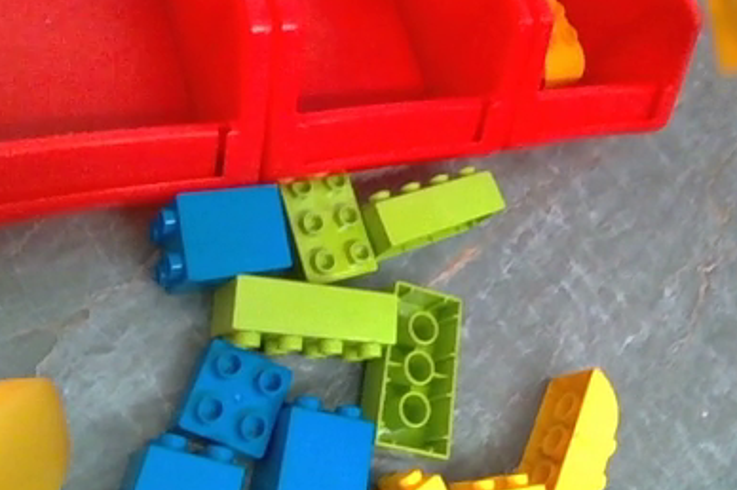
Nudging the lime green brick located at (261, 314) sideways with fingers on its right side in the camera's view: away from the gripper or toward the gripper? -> Away from the gripper
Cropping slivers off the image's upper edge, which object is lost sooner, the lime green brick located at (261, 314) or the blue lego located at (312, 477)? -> The lime green brick
